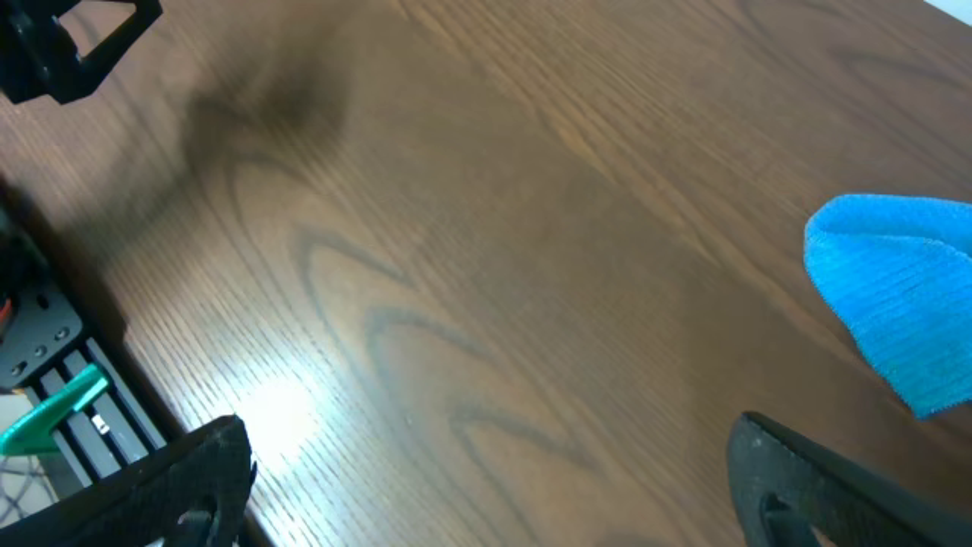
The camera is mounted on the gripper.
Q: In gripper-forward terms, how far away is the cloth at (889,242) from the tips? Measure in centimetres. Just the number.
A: 26.3
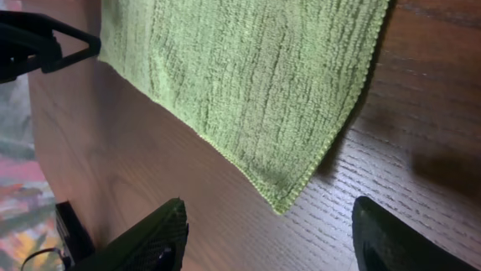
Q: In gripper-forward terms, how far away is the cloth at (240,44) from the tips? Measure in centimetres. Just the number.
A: 9.2
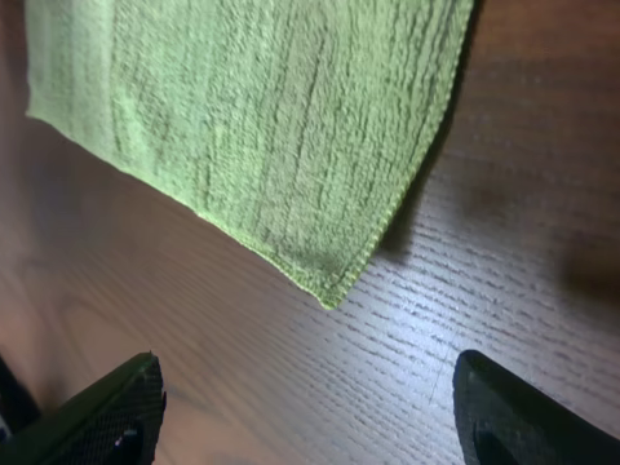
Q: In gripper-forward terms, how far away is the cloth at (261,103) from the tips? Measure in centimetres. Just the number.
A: 9.2
